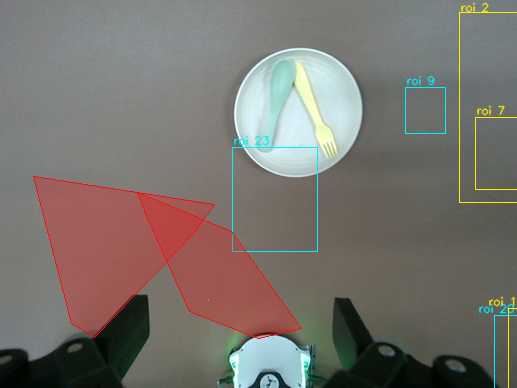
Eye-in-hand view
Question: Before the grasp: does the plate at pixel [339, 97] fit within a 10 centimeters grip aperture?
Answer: no

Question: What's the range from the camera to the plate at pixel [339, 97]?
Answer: roughly 49.7 centimeters

